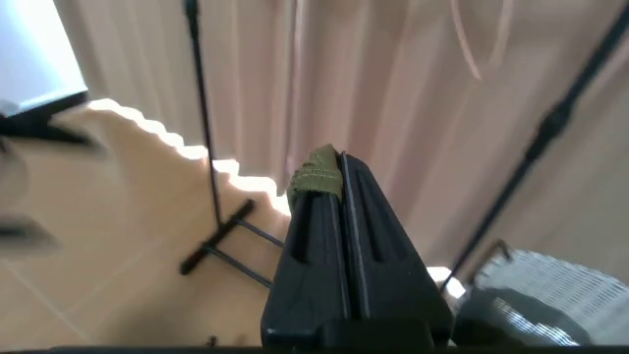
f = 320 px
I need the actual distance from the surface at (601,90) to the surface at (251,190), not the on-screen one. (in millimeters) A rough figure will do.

1067 millimetres

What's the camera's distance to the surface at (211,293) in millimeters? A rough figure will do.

985 millimetres

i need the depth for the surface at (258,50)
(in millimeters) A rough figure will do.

918 millimetres

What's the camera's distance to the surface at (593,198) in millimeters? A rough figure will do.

785 millimetres

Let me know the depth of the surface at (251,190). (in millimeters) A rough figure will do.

1274 millimetres

